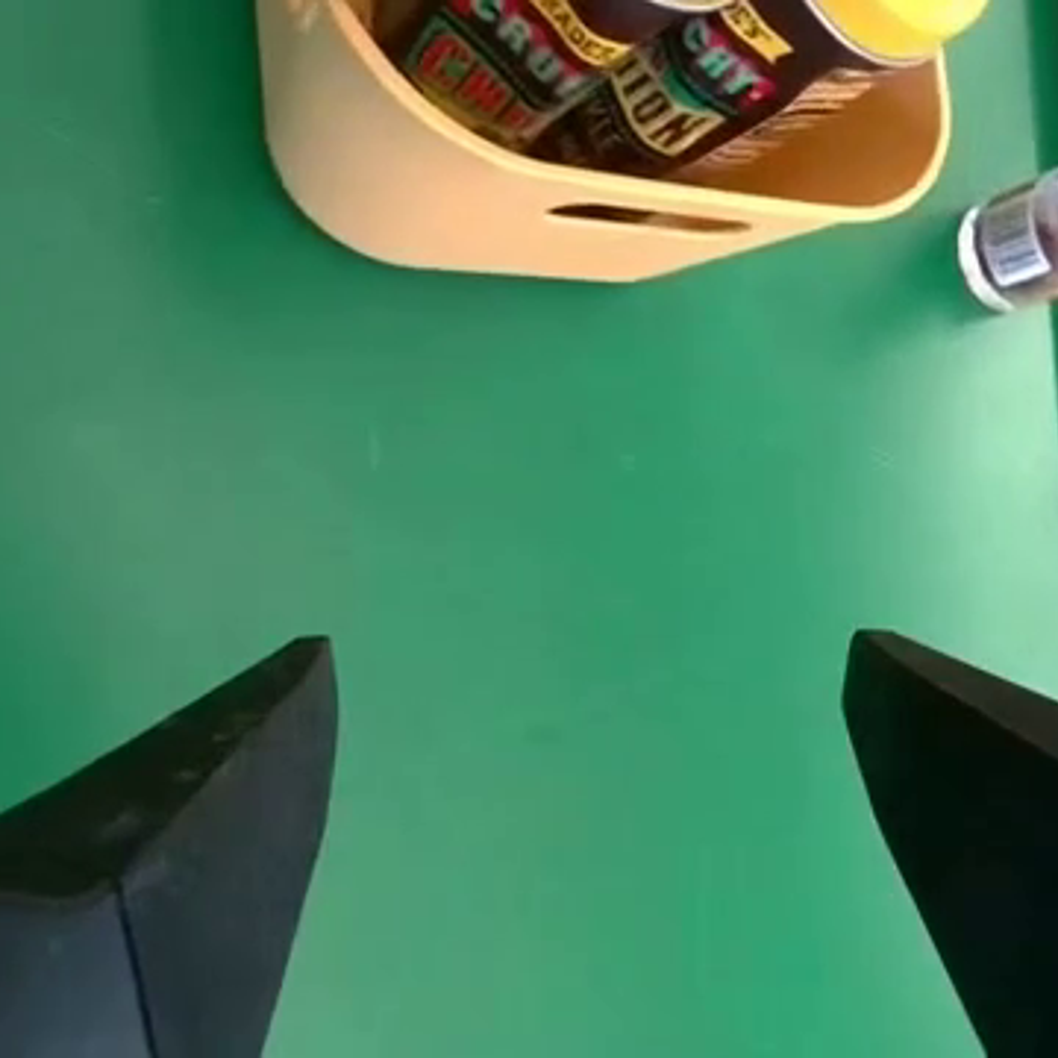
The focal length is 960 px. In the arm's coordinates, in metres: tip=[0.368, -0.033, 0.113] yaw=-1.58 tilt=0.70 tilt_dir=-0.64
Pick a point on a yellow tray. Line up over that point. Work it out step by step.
Yellow tray: pixel (433, 204)
Where the gripper would land: (297, 697)
Offset right in the picture ~ 0.007 m
Offset up in the picture ~ 0.093 m
Picture right, in the arm's axes = (cos(yaw), sin(yaw)) = (cos(-1.58), sin(-1.58)) = (-0.009, -1.000)
Picture up, in the arm's axes = (-sin(yaw), cos(yaw)) = (1.000, -0.009)
Move = offset right * picture right + offset up * picture up = 0.007 * (-0.009, -1.000) + 0.093 * (1.000, -0.009) = (0.093, -0.008) m
Target = tip + move = (0.368, -0.033) + (0.093, -0.008) = (0.461, -0.041) m
Length of the move = sqrt(0.093**2 + (-0.008)**2) = 0.093 m
Lined up already (within 0.02 m)? 0.093 >= 0.02, so no
